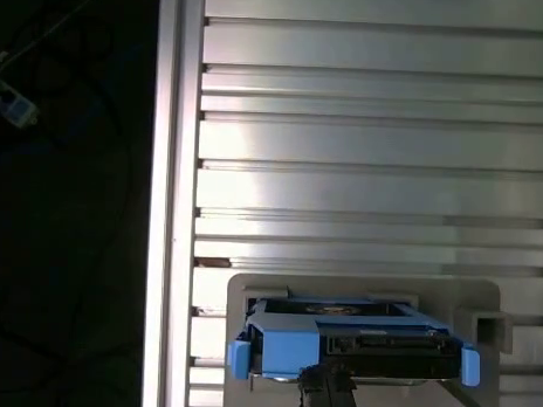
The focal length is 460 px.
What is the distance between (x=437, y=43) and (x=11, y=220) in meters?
1.170

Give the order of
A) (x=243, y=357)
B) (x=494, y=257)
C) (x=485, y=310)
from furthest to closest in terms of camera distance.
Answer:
(x=494, y=257) → (x=485, y=310) → (x=243, y=357)

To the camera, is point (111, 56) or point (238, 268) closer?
point (238, 268)

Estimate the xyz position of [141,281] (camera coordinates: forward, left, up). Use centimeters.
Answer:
(119.9, 33.4, -20.0)

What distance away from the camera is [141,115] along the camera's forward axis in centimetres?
123.4

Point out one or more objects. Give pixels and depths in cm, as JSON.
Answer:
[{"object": "worktop", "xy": [386, 104], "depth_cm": 38.1}]

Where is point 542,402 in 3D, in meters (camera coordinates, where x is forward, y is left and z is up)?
(0.357, -0.219, -0.161)

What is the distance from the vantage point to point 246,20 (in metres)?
0.391

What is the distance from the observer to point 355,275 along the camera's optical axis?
36.9cm

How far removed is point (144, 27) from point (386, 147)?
3.483ft

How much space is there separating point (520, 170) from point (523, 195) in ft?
0.071

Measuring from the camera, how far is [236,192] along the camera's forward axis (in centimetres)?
37.9

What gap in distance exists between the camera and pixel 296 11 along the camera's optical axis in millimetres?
389

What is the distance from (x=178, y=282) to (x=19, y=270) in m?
1.014

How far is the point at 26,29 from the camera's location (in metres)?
1.248

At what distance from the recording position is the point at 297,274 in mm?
371

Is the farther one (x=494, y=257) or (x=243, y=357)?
(x=494, y=257)

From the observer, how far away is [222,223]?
377 millimetres
